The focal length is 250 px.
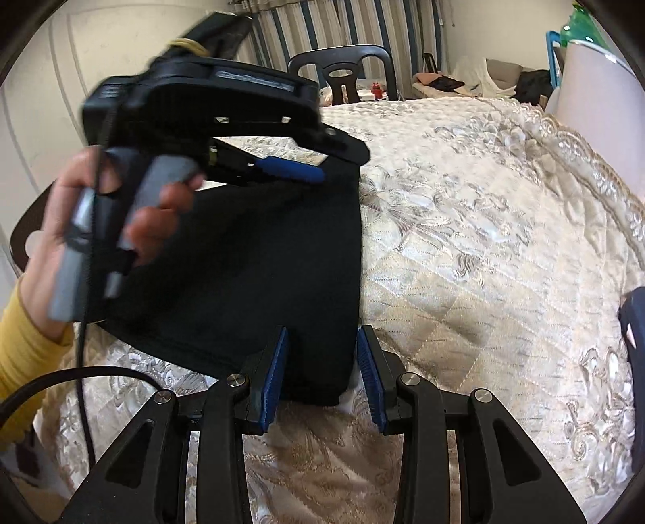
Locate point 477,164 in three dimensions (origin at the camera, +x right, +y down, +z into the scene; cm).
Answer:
(18.0, -12.1, 22.5)

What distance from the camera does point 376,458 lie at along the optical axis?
0.09 m

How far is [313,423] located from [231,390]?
0.05 metres

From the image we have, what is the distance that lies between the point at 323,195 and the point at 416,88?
3285mm

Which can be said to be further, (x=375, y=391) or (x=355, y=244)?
(x=355, y=244)

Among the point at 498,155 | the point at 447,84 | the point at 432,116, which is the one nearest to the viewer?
the point at 498,155

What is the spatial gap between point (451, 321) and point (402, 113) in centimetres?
40.9

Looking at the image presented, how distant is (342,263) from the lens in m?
0.16

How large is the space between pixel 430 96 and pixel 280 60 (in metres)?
2.55

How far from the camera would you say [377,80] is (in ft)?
9.42

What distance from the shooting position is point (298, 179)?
0.19 m

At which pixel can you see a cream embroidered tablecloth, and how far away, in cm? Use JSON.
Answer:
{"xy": [483, 242], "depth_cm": 15.3}

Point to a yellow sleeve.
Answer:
[24,354]

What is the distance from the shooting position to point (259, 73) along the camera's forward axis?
0.08 metres

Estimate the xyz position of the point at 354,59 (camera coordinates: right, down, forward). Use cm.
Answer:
(12.4, -76.0, 64.8)

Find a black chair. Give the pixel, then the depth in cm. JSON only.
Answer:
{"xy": [342, 68], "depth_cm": 68.0}

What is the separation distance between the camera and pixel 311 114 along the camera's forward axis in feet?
0.33

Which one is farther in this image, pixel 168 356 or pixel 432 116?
pixel 432 116

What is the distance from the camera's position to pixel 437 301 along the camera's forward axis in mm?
133

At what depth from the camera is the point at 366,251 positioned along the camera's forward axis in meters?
0.17
